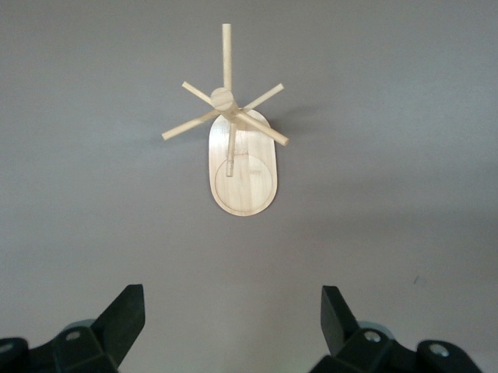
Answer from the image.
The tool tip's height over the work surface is 0.469 m.
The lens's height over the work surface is 0.624 m.
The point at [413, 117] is 0.000 m above the work surface.
